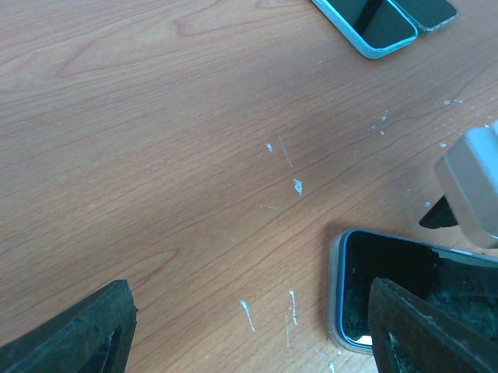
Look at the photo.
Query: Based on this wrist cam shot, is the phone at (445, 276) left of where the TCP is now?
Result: No.
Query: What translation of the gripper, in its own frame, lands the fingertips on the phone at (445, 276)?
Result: Right: 5.2 in; down: 2.7 in; forward: 3.5 in.
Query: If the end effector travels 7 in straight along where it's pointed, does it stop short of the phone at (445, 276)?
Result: No.
